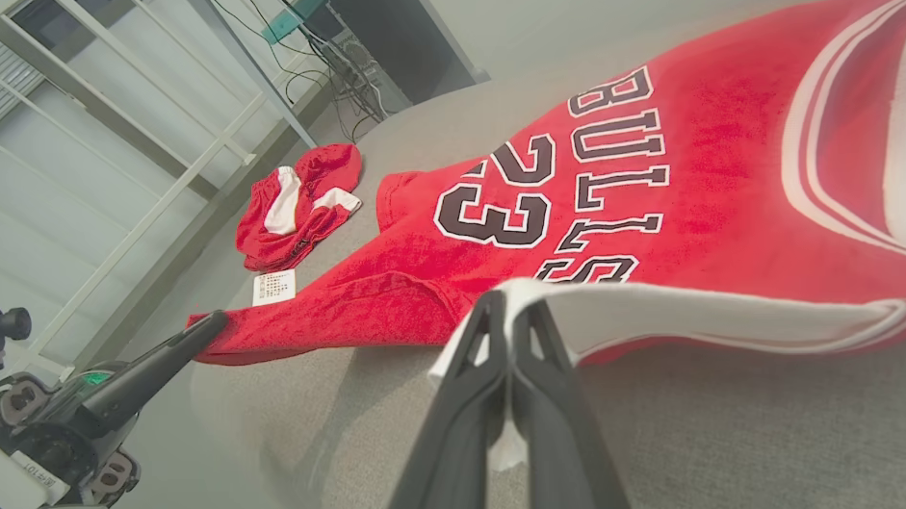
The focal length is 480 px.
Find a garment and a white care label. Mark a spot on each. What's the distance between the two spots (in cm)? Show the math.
Garment: pixel (302, 204), depth ≈ 55.7 cm
White care label: pixel (50, 480), depth ≈ 21.9 cm
Difference in the image plane ≈ 14.6 cm
Depth difference = 55.7 − 21.9 = 33.8 cm
Distance = √(difference in the image plane² + depth difference²) = √(14.6² + 33.8²) = 36.8 cm
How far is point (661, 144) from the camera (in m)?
0.269
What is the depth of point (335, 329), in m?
0.274
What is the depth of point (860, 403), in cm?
17.4
